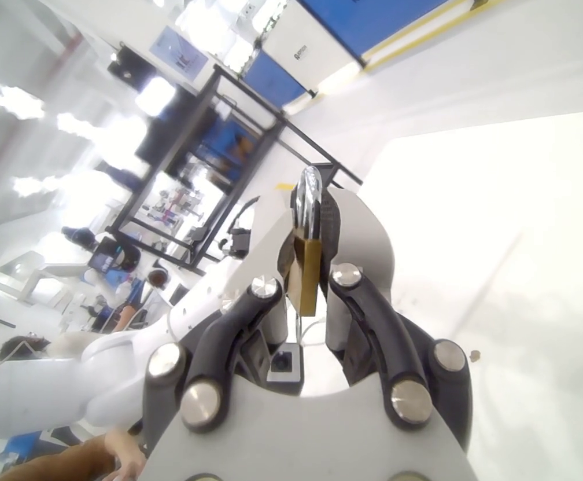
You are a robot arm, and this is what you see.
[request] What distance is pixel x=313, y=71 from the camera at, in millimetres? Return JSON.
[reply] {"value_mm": 3493}
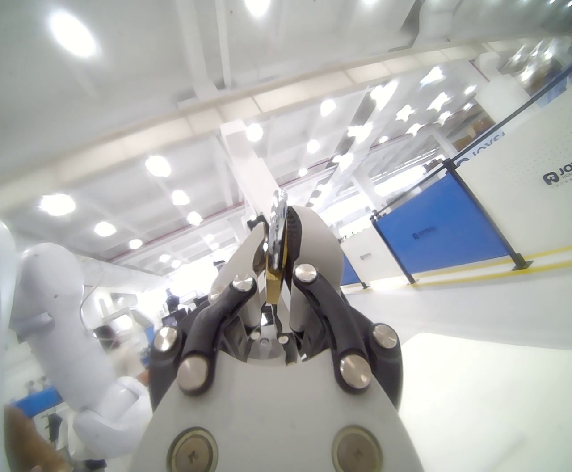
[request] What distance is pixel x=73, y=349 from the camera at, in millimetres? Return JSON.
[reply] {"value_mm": 429}
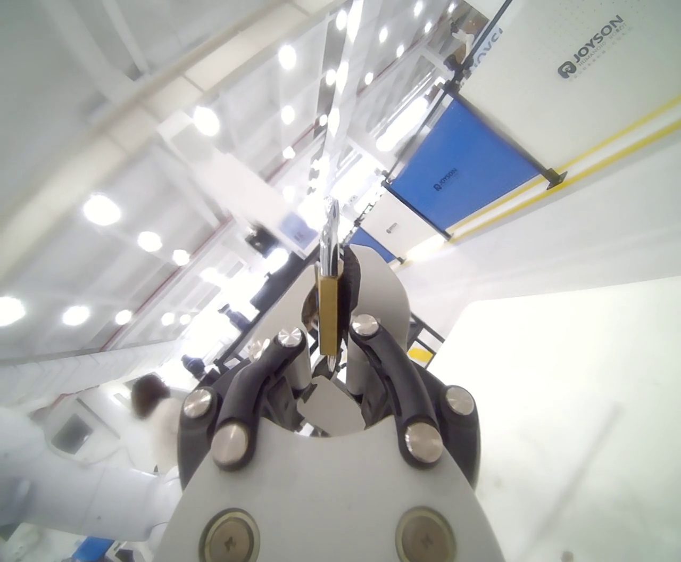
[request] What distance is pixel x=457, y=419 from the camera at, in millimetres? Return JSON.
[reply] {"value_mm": 77}
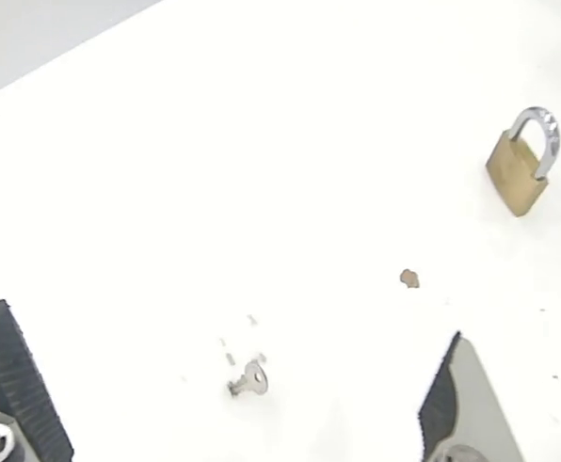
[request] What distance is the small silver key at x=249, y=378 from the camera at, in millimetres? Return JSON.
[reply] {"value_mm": 256}
